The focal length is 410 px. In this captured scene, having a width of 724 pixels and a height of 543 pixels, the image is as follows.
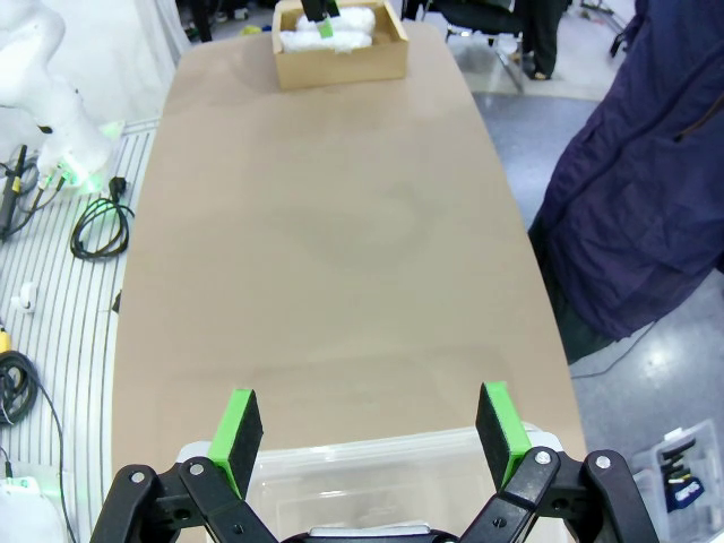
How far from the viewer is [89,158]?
2.514 feet

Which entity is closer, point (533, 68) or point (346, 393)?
point (346, 393)

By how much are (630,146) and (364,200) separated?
0.394 m

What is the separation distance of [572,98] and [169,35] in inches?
91.78

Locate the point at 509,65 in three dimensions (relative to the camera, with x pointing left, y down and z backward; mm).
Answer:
(-915, -1343, -2229)

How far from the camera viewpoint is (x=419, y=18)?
2.147m

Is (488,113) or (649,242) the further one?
(488,113)

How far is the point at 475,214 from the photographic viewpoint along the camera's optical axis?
1.927ft

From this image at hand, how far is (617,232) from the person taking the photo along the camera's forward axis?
512 millimetres

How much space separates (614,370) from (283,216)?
146.8 cm

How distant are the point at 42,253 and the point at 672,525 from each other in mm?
2157

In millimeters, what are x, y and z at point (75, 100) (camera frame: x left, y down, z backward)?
(618, -386, -671)

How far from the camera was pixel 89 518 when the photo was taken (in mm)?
490

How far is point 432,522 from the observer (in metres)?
0.405

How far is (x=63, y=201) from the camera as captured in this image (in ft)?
2.545

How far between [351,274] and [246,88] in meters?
0.460

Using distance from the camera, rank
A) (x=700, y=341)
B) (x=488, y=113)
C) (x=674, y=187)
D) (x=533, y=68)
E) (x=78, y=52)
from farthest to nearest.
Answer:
(x=533, y=68), (x=488, y=113), (x=700, y=341), (x=78, y=52), (x=674, y=187)

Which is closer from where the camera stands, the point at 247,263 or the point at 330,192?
the point at 247,263

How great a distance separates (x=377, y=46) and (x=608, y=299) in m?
0.576

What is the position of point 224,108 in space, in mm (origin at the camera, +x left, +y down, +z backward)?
(260, -322, -699)

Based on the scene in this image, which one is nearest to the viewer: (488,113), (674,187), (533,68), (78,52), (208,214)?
(674,187)

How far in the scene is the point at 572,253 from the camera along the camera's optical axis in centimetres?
60.6

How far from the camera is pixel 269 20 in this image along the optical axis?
7.787 ft
